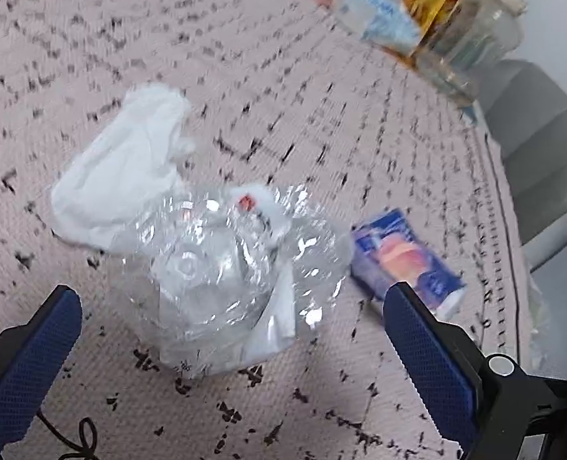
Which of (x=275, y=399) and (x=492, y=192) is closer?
(x=275, y=399)

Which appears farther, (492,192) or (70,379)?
(492,192)

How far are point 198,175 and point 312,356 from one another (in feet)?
0.365

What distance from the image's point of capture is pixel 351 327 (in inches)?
7.67

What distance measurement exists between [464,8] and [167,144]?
1.775ft

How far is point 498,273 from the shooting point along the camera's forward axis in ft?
1.028

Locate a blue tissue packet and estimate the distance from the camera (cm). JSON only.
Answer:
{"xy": [405, 265], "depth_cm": 20.8}

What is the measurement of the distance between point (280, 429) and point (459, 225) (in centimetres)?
25.1

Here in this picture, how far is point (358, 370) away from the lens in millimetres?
182

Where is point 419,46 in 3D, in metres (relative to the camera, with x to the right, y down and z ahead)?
(0.236, -0.293, 0.555)

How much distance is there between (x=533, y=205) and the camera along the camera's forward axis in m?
0.677

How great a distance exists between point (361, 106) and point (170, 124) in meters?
0.246

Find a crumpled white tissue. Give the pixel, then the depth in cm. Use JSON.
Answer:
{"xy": [132, 163], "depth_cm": 14.5}

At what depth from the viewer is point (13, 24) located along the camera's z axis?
7.38 inches

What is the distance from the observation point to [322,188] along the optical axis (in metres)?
0.247

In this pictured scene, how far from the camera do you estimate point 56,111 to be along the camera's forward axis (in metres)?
0.173

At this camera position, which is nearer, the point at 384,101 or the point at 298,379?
the point at 298,379

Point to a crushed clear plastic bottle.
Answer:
(225, 268)

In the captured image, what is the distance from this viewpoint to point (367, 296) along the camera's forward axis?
21.3 centimetres

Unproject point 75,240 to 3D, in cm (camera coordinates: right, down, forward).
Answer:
(-8.5, 0.6, 14.1)
